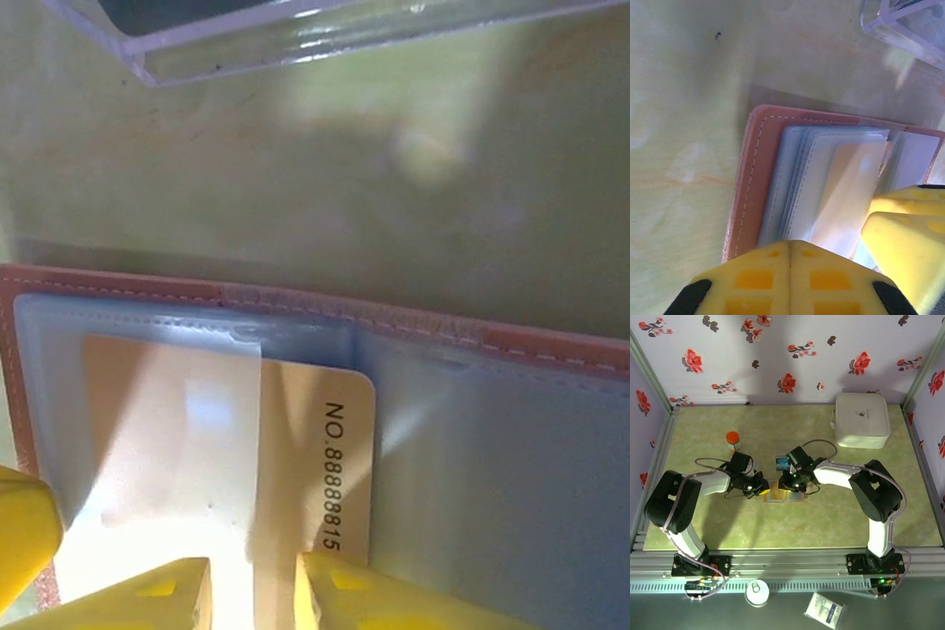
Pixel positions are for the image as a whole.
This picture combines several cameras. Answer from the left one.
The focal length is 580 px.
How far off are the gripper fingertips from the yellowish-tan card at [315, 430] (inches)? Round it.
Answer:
1 inch
